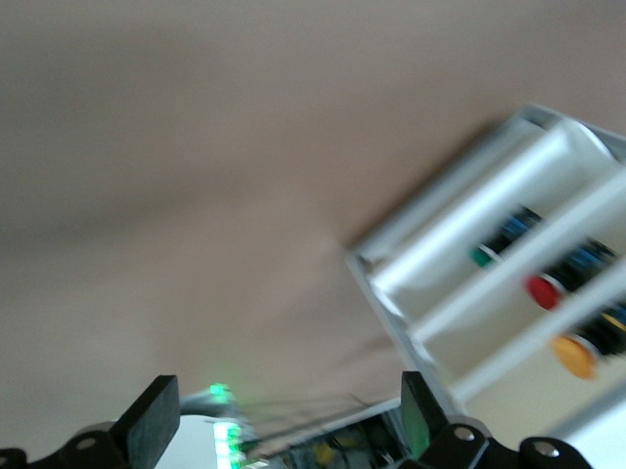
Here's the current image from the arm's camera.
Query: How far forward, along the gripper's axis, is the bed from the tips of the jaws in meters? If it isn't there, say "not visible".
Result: not visible
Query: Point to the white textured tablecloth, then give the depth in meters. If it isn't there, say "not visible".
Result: not visible
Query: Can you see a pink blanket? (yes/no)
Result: No.
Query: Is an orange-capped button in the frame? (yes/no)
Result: Yes.
